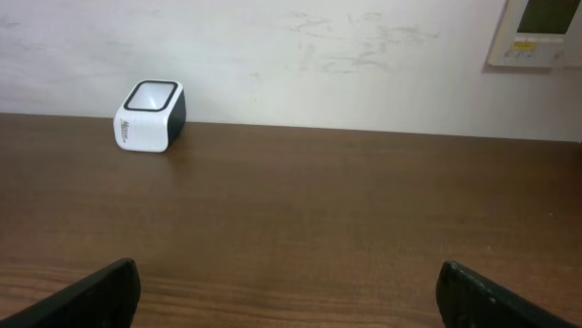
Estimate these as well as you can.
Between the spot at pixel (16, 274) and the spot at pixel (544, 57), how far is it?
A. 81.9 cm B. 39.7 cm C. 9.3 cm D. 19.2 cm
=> A.
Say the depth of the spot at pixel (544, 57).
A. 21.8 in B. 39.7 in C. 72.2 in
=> A.
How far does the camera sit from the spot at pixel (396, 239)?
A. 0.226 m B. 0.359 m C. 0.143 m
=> B.
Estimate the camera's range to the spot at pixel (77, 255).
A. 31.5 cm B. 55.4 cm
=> A.
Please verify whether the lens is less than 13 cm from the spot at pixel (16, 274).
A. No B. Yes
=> A.
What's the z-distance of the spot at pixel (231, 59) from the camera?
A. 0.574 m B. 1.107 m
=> A.
